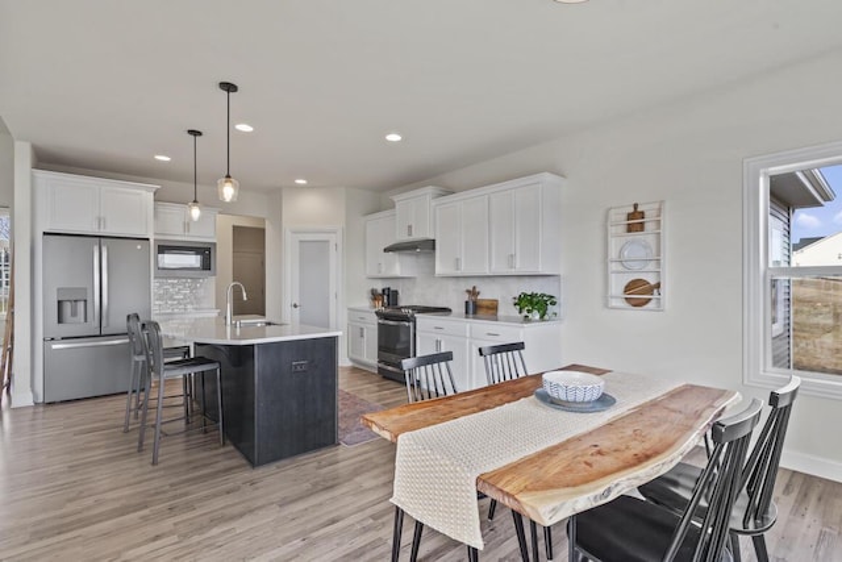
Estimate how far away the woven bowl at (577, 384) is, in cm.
176.6
